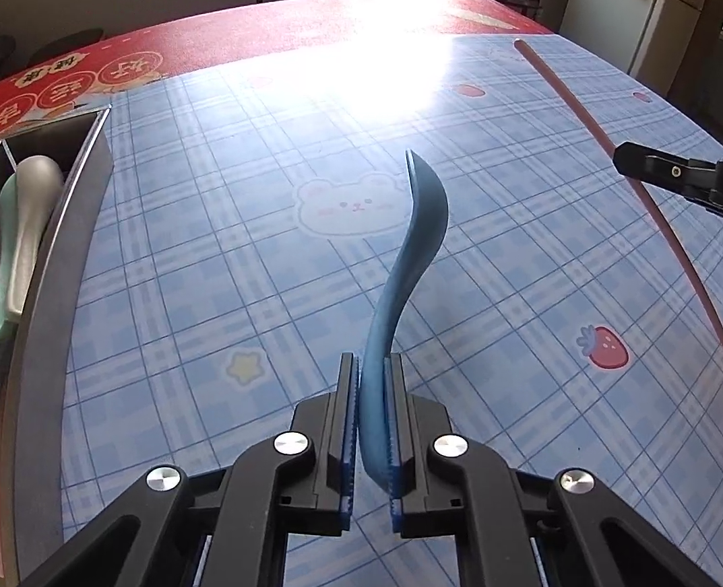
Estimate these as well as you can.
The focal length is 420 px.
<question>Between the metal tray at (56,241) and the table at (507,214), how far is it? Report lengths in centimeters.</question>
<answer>23.2 cm</answer>
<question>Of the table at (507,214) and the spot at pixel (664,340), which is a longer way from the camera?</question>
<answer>The table at (507,214)</answer>
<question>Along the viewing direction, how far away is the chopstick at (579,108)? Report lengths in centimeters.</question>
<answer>19.8 cm</answer>
